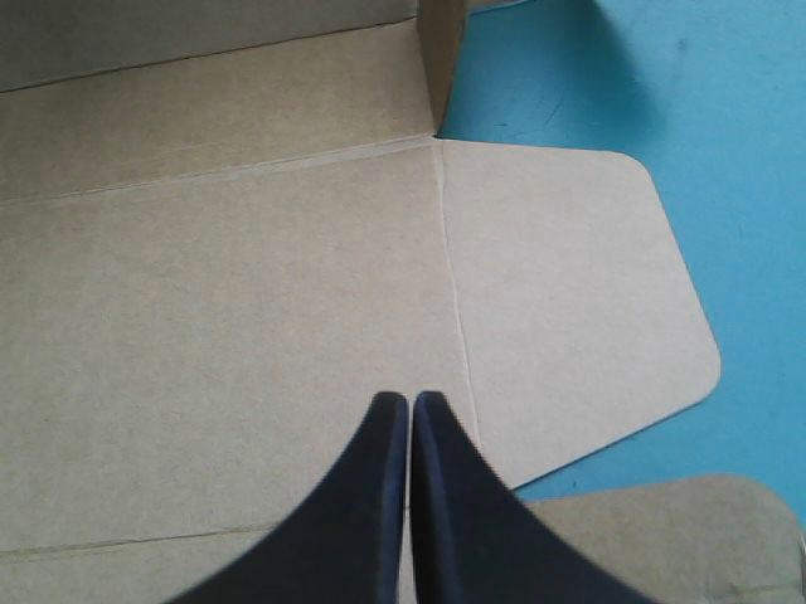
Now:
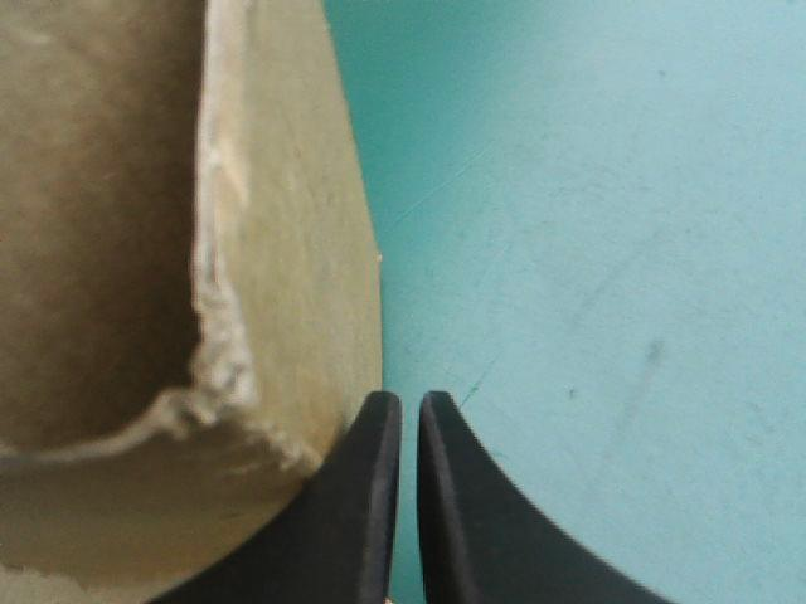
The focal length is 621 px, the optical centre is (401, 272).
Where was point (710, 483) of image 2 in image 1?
[757, 98]
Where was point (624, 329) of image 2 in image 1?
[665, 33]
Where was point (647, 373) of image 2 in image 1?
[691, 52]
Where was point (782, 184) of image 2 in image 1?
out of view
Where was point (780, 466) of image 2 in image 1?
[803, 79]
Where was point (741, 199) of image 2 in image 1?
out of view
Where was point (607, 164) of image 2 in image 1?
out of view
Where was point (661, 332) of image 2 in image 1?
[693, 29]
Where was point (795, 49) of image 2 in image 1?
out of view
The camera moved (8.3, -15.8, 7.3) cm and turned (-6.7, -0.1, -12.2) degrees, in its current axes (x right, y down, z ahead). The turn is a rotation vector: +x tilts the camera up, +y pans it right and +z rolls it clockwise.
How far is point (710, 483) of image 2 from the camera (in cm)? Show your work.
Same point in image 1: (757, 98)
Lens distortion: small
Corrected for the turn = (757, 98) rotated by (6.7, 0.1, 12.2) degrees = (808, 101)
Shift in y = 101 - 483 = -382 px
Pixels from centre = 101 - 272 = -171 px
Depth = (focal length × move down - pixels from centre × move ahead) / shift = (621 × (-15.8) - (-171) × 7.3) / (-382) = (-9811.8 - (-1248.3)) / (-382) = -8563.5 / (-382) = 22.4 cm
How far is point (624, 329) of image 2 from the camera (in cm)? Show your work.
Same point in image 1: (665, 33)
Lens distortion: small
Corrected for the turn = (665, 33) rotated by (6.7, 0.1, 12.2) degrees = (734, 12)
Shift in y = 12 - 329 = -317 px
Pixels from centre = 12 - 272 = -260 px
Depth = (focal length × move down - pixels from centre × move ahead) / shift = (621 × (-15.8) - (-260) × 7.3) / (-317) = (-9811.8 - (-1898)) / (-317) = -7913.8 / (-317) = 25.0 cm
